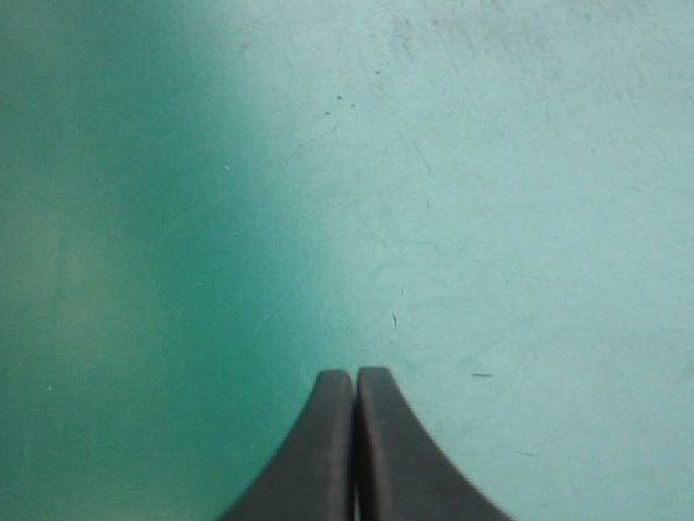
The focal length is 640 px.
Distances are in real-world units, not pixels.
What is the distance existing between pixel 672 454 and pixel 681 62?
0.22 m

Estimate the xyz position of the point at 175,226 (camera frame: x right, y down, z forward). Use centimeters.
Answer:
(-10.0, -2.0, 37.3)

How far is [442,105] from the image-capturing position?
381 millimetres

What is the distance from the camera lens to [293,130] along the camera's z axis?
0.39m

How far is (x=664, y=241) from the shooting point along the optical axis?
329 millimetres

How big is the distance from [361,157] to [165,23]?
0.588ft

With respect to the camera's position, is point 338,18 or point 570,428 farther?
point 338,18

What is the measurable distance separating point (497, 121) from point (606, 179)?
0.226 feet

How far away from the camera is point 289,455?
8.7 cm

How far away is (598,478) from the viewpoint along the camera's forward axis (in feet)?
0.95

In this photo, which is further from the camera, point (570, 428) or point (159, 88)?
point (159, 88)

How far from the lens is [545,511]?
28.7 cm

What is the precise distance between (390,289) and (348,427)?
246mm

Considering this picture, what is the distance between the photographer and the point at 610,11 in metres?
0.39

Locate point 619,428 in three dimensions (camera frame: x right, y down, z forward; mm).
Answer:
(125, 77, 297)

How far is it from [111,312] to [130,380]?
0.135 ft

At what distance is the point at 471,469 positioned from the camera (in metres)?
0.30

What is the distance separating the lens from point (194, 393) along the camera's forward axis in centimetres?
33.2

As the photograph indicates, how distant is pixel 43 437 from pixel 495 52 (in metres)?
0.33

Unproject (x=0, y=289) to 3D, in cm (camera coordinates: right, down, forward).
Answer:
(-19.9, 1.7, 37.3)

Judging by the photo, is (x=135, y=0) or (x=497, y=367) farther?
(x=135, y=0)
